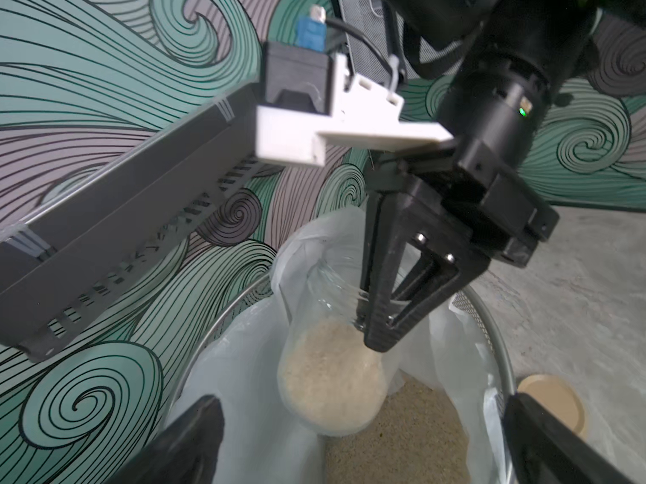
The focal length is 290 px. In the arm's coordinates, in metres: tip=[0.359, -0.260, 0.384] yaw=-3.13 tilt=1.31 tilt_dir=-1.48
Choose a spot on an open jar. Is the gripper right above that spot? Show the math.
Open jar: pixel (330, 378)
Spot straight below the gripper: below the picture
Error right in the picture ≈ -0.049 m
Error up in the picture ≈ 0.051 m
Picture right, in the arm's axes = (cos(yaw), sin(yaw)) = (cos(-3.13), sin(-3.13)) = (-1.000, -0.012)
Picture up, in the arm's axes = (-sin(yaw), cos(yaw)) = (0.012, -1.000)
Move = error right · picture right + error up · picture up = -0.049 · (-1.000, -0.012) + 0.051 · (0.012, -1.000) = (0.050, -0.050) m
New position = tip + move = (0.359, -0.260) + (0.050, -0.050) = (0.409, -0.310) m
Distance to move = √(0.050² + (-0.050)²) = 0.071 m
Lined up (within 0.02 m)? 0.071 ≥ 0.02, so no
